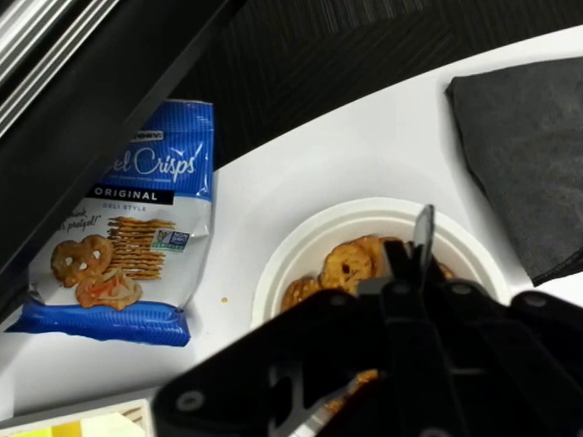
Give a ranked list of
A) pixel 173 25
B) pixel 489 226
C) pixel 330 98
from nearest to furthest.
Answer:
pixel 173 25
pixel 489 226
pixel 330 98

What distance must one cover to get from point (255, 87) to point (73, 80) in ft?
3.13

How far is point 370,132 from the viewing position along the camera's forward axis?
13.34 inches

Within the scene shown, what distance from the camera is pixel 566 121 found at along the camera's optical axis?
0.30 m

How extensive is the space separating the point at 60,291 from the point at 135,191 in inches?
3.50

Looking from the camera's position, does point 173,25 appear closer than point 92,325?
Yes

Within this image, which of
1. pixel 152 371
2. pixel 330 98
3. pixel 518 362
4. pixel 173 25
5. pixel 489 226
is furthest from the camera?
pixel 330 98

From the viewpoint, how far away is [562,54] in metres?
0.33

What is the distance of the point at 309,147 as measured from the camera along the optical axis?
34.4 cm

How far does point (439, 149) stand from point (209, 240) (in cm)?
18.6

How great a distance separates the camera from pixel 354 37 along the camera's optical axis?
1172 millimetres

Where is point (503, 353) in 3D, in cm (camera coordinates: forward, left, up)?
(9.0, -4.4, -2.8)

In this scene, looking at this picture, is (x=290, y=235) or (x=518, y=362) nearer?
(x=518, y=362)

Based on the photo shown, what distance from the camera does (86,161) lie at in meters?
0.27

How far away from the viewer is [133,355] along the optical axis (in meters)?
0.34

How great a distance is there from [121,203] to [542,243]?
0.30 m

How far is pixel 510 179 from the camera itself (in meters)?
0.28

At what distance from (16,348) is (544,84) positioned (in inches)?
17.12

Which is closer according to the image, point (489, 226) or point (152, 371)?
point (489, 226)

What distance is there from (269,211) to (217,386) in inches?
9.95

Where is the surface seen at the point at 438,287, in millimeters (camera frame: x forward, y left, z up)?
(128, -43, -20)

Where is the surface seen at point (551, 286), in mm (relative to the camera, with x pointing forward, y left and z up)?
(298, -181, -47)

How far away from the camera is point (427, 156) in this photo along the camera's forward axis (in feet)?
1.08
